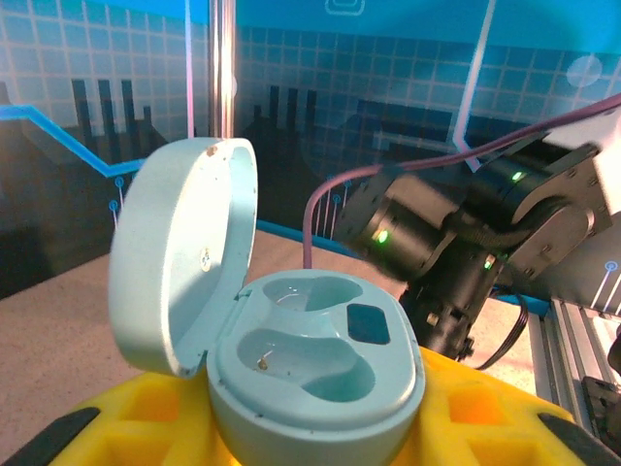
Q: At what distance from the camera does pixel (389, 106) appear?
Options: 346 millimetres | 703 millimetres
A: 703 millimetres
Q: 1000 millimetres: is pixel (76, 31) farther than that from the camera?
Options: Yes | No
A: No
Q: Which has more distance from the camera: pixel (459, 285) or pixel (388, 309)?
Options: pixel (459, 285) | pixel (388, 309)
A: pixel (459, 285)
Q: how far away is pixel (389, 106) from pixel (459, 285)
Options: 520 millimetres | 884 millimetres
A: 520 millimetres
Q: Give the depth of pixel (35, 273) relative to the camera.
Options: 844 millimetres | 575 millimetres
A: 575 millimetres
